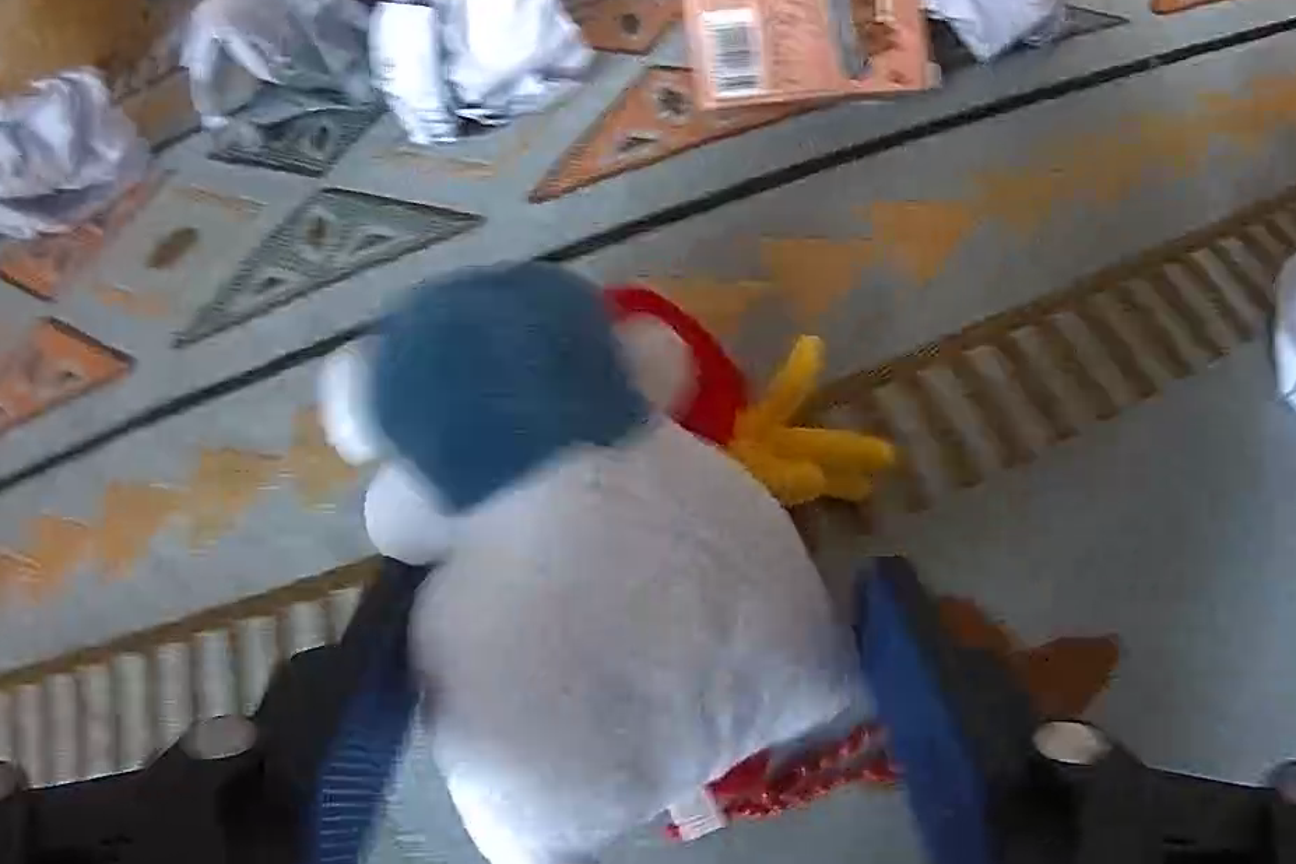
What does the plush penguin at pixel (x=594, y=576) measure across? 46mm
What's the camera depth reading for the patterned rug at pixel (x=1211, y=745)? 102mm
